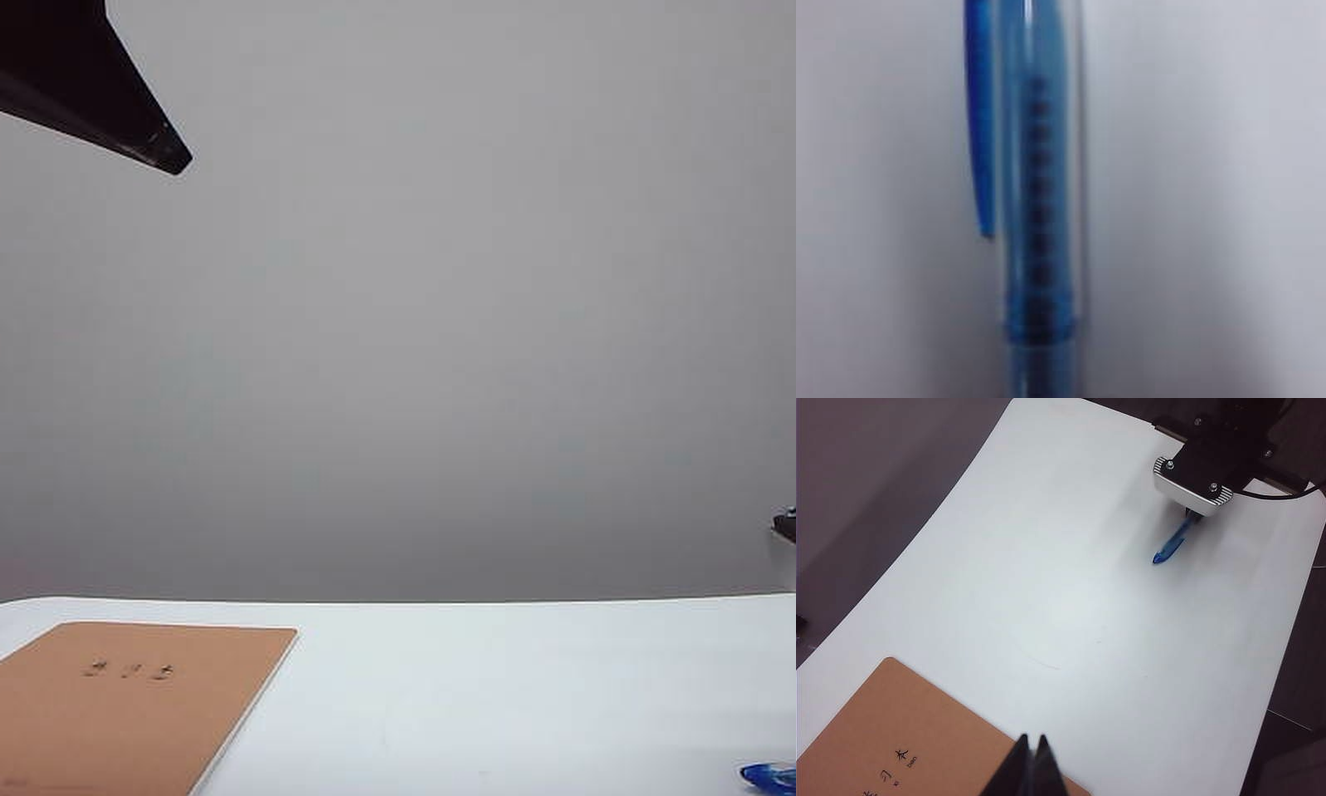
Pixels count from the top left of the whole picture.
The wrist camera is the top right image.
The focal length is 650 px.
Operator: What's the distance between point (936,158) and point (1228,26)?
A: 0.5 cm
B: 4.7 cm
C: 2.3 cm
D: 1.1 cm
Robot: B
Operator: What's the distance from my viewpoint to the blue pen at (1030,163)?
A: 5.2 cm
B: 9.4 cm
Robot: B
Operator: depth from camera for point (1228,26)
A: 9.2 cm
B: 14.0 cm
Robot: A
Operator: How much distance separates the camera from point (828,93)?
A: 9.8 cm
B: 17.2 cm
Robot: A
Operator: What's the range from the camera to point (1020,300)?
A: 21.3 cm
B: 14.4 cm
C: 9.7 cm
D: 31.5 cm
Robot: C
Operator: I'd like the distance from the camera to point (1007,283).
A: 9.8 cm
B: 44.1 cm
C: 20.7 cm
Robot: A
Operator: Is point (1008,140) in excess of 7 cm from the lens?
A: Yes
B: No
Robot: A
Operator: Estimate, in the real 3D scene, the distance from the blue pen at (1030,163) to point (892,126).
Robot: 2.2 cm
